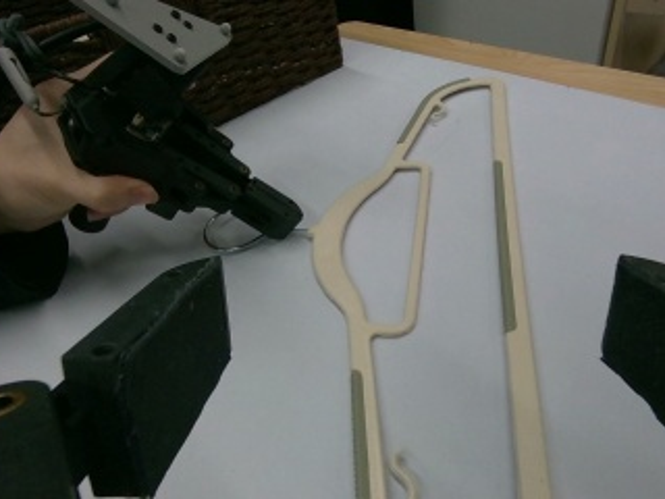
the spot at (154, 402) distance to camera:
0.069 metres
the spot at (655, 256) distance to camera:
0.229 metres
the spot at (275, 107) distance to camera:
0.455 metres
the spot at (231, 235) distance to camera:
0.319 metres
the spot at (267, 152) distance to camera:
0.393 metres
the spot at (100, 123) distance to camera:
0.241 metres
